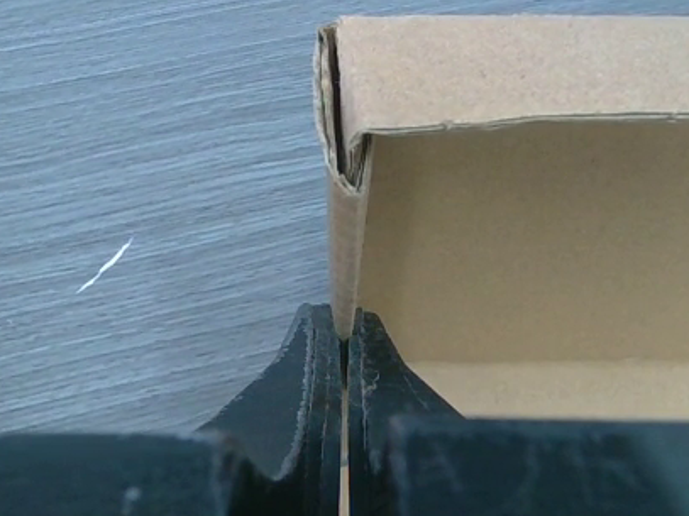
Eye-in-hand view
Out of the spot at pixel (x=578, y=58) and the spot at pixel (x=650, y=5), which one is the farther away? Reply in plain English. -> My answer is the spot at pixel (x=650, y=5).
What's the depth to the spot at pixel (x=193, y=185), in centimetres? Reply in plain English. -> Its depth is about 24.7 cm.
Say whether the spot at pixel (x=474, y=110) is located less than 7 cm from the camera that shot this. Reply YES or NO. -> NO.
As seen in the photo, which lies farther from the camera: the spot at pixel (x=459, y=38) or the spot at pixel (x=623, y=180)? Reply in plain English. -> The more distant is the spot at pixel (x=623, y=180).
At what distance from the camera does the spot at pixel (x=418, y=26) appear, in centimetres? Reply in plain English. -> Roughly 11.5 cm.
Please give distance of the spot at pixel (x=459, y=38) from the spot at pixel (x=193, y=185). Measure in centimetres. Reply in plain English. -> Close to 15.3 cm.
